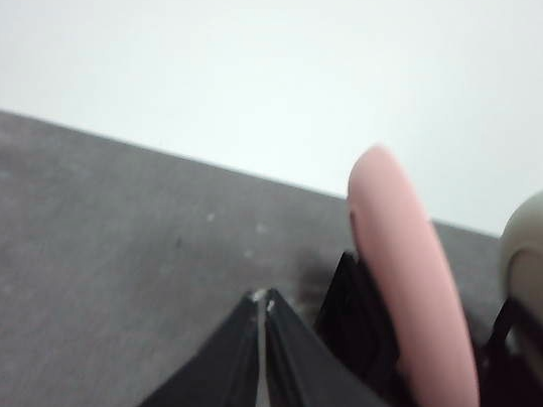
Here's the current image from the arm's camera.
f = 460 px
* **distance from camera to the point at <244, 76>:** 68 centimetres
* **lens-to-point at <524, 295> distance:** 39 centimetres
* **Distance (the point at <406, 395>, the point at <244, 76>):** 51 centimetres
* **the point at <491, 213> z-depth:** 79 centimetres
